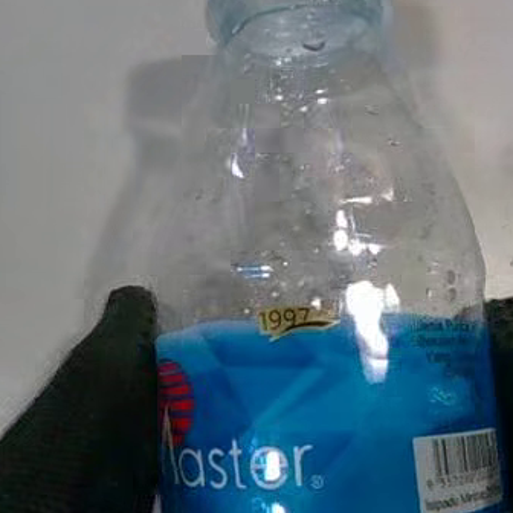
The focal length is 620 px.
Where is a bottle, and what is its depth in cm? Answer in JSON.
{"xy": [332, 472], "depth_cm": 6.9}
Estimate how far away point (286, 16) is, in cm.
8.6
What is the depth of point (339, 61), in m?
0.09
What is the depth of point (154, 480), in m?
0.08
